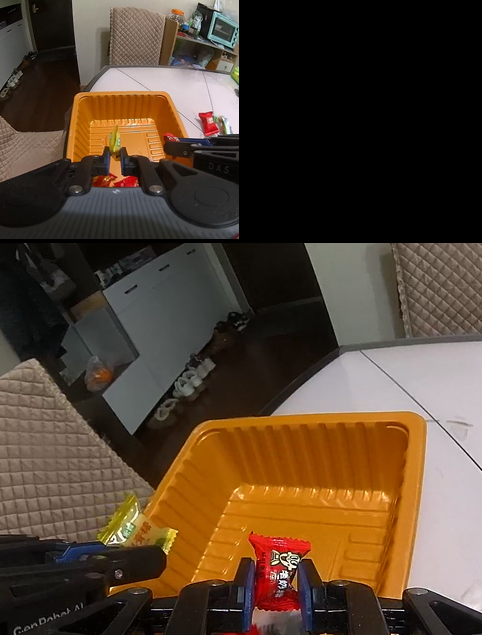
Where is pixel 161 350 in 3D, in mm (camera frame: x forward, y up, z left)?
(2326, 604, 543)

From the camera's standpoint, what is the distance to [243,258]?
2.795 metres

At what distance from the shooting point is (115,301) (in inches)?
77.92

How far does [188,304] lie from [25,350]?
50.44 inches

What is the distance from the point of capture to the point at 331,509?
0.296 metres

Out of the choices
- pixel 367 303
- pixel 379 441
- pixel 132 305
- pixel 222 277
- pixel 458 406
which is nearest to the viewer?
pixel 379 441

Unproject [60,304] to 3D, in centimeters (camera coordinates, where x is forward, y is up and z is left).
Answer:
(185.6, 84.2, 110.3)

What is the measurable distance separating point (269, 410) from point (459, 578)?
0.309m

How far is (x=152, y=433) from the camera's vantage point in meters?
2.196

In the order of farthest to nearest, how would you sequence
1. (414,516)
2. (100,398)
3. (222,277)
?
(222,277), (100,398), (414,516)

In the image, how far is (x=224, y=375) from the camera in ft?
7.806

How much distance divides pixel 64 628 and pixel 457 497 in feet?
0.944

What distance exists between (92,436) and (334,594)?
83.3 cm

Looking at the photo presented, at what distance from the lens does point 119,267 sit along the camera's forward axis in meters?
2.160

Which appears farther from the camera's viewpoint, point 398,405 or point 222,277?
point 222,277

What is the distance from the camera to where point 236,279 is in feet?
9.710

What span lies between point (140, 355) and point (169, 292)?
58.6 centimetres

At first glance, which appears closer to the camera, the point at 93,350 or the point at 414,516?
the point at 414,516

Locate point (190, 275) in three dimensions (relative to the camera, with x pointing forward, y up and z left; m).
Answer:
(2.581, 1.298, 0.418)

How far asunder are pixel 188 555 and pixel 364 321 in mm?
1245

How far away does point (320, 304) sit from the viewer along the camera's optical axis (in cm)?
264.9

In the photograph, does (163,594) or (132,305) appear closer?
(163,594)

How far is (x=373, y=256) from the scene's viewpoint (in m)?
1.083
